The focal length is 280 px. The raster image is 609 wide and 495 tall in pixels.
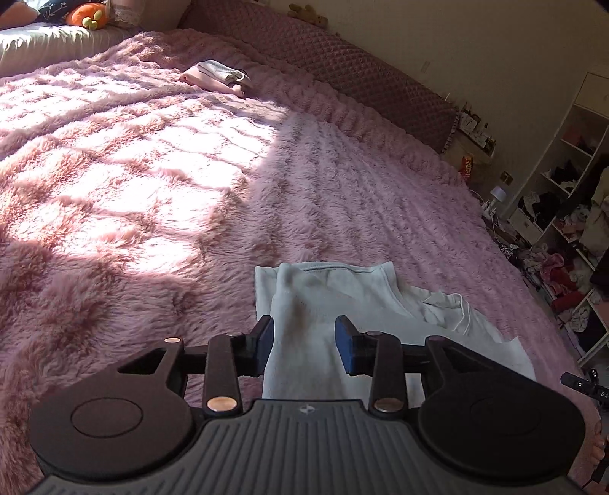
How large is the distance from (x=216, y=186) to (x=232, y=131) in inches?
11.66

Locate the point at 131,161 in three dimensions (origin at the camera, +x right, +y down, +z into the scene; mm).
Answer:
(-235, -124, 316)

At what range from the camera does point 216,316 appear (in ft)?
0.730

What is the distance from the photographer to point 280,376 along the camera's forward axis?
0.190m

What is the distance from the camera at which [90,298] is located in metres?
0.169

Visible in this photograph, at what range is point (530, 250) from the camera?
1.996 metres

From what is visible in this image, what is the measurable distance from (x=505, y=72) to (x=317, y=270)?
8.400 ft

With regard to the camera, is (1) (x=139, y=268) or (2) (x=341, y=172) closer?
(1) (x=139, y=268)

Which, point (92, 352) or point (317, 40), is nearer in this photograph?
point (92, 352)

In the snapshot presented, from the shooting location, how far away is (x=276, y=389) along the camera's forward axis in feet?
0.590

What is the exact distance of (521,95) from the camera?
163.3 cm

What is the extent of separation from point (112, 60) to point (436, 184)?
5.219 ft

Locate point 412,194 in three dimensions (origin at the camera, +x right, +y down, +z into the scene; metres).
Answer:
(0.360, -0.199, 0.898)

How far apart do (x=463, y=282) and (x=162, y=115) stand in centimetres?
71.1

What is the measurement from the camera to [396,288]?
0.377 meters

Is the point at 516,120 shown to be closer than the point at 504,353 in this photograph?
No

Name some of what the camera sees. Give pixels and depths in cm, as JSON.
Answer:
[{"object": "pink fluffy bed cover", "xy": [152, 183], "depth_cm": 30.5}]

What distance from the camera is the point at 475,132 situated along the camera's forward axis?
1786 millimetres
